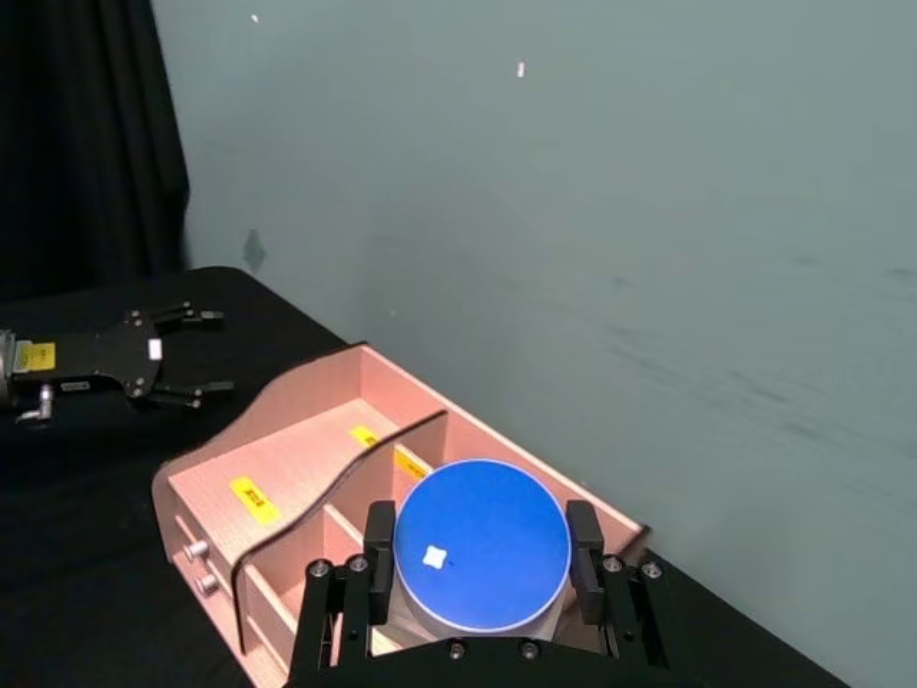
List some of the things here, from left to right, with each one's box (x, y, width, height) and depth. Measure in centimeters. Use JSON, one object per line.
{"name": "black curtain", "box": [0, 0, 188, 302], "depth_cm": 92.1}
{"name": "pink wooden desk organizer", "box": [153, 345, 495, 343], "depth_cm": 41.1}

